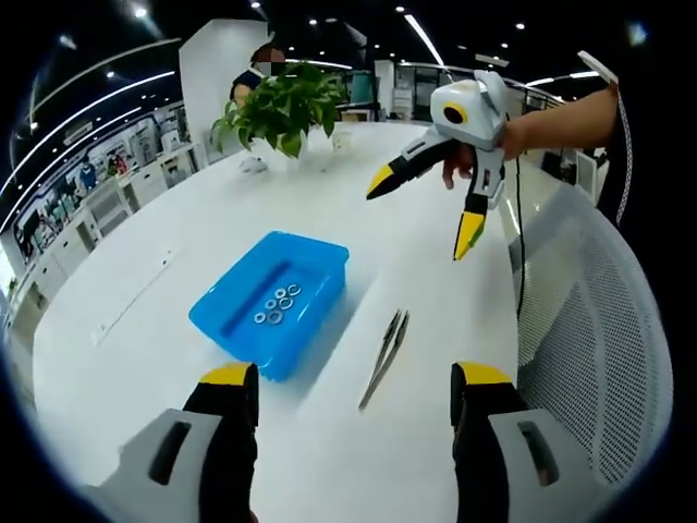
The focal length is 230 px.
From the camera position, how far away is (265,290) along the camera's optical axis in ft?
0.953

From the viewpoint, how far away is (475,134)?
0.183 meters

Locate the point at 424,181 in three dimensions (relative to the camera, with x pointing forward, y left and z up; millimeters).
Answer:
(555, -187, 210)

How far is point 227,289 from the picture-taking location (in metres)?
0.243

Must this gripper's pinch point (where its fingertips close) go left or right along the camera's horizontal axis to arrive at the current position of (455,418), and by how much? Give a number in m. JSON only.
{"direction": "right", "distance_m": 0.042}

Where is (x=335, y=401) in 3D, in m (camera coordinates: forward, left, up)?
(0.185, 0.015, -0.130)

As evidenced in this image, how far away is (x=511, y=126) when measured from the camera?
201 mm

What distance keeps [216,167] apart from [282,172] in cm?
48.9

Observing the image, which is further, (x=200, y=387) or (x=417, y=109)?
(x=417, y=109)

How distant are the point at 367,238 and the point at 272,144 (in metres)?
0.380

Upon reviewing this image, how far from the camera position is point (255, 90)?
1.664 feet

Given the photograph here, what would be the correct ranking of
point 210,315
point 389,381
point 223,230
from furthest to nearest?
1. point 223,230
2. point 210,315
3. point 389,381

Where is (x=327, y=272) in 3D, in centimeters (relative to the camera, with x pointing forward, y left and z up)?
(29.9, 3.3, -1.5)

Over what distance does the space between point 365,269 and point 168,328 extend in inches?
11.94

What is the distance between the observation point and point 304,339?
8.66 inches

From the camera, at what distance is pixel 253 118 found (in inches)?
18.88

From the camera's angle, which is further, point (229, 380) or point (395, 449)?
point (395, 449)

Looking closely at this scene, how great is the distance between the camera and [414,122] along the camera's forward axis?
5.194m

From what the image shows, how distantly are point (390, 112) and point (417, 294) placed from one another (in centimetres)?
687.2

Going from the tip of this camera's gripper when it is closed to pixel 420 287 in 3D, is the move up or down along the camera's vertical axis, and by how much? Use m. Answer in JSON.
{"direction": "up", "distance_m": 0.026}

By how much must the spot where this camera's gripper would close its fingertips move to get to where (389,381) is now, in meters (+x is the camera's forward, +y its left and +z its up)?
(0.082, -0.032, -0.057)

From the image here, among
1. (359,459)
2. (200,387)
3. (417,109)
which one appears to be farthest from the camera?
(417,109)

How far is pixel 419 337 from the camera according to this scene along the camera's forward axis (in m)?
0.234

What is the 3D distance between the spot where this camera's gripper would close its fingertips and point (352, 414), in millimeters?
99

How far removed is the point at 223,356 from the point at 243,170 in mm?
702

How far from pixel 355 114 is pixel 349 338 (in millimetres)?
3154

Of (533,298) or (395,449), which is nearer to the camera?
(395,449)
